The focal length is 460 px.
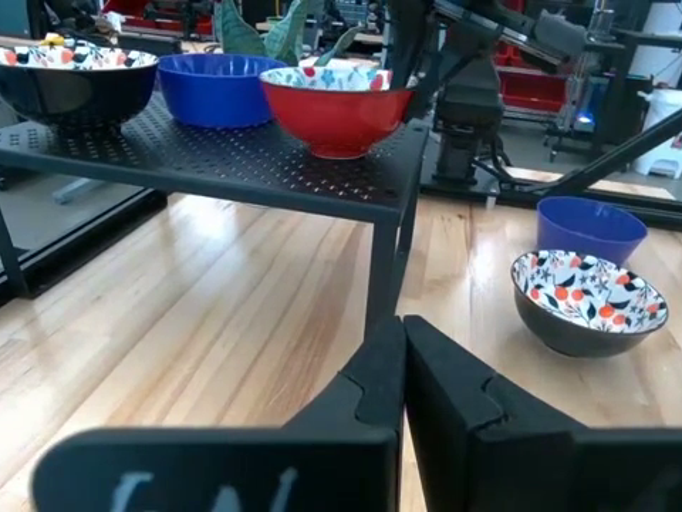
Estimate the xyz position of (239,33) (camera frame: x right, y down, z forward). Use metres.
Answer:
(-0.110, -0.241, 0.504)

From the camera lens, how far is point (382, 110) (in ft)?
1.013

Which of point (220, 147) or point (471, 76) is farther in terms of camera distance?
point (471, 76)

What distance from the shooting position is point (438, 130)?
630 millimetres

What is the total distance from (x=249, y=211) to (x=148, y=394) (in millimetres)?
302

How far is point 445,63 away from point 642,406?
0.290 meters

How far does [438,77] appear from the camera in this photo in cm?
32.4

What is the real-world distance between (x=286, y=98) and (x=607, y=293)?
0.320m

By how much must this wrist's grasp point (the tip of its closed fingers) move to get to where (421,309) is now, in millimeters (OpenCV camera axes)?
(59, 29, 312)

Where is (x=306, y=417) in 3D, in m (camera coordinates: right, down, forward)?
(-0.005, 0.021, 0.061)

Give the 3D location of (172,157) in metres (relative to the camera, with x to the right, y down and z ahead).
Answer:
(-0.121, -0.071, 0.337)

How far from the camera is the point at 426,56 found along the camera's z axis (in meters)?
0.332

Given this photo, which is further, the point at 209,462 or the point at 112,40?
the point at 112,40

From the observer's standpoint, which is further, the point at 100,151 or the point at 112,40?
the point at 112,40

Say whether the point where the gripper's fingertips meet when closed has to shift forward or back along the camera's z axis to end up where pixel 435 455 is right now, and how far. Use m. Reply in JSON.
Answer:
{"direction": "back", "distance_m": 0.033}

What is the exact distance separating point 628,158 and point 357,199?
18.82 inches

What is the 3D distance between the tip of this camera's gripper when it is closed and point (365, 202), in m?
0.183

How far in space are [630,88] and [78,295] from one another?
13.007 feet

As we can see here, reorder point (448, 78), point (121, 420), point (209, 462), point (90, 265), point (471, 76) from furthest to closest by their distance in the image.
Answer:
point (471, 76) > point (90, 265) > point (448, 78) > point (121, 420) > point (209, 462)

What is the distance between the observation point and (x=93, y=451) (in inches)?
1.37

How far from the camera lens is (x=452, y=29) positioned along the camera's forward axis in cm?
31.2

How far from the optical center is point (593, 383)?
1.139 feet

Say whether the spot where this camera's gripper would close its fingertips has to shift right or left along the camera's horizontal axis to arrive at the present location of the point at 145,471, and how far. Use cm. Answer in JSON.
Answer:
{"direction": "left", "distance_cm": 3.0}

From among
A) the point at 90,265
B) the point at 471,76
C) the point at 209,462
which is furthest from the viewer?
the point at 471,76

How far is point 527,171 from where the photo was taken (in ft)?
2.507

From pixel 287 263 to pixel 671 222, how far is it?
0.527m

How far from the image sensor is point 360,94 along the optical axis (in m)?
0.294
